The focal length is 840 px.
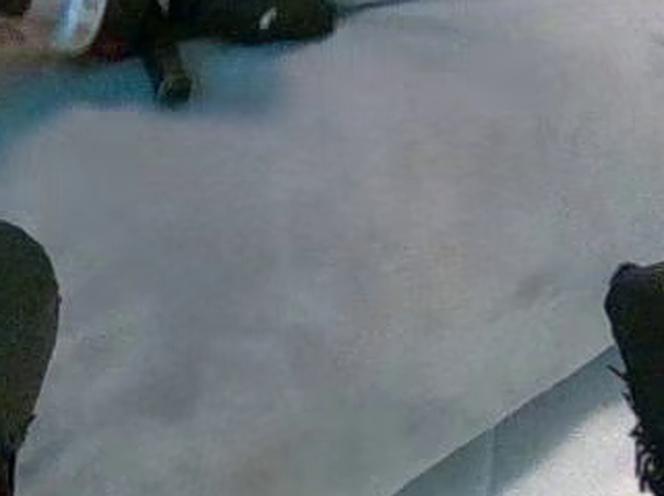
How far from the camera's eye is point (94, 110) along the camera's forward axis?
0.947ft

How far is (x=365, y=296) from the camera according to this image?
28.3cm

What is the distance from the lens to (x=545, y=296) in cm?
32.2

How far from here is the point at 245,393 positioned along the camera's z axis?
0.266m

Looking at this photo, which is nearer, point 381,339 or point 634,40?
point 381,339

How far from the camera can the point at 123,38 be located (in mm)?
297

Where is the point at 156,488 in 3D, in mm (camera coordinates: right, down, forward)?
(-55, 75, 262)

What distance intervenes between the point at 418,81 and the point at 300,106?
0.049 m

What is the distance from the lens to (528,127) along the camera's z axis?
33.1 cm

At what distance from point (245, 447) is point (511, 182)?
0.139m

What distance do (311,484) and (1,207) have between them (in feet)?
0.451

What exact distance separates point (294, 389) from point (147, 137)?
0.099 meters

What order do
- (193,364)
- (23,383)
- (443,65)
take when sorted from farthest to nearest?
(443,65) → (193,364) → (23,383)

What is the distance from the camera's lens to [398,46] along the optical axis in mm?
323

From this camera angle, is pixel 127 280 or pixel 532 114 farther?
pixel 532 114

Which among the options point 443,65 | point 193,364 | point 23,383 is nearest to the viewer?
point 23,383

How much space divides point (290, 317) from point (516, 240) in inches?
3.73

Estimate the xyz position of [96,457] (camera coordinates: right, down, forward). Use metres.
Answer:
(-0.074, 0.066, 0.263)

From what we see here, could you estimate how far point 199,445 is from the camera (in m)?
0.263

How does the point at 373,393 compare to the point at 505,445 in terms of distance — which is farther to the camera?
the point at 505,445

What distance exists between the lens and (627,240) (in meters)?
0.347

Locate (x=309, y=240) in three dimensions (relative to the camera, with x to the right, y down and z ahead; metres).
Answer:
(-0.008, -0.003, 0.280)

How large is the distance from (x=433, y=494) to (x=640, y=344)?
0.263 m
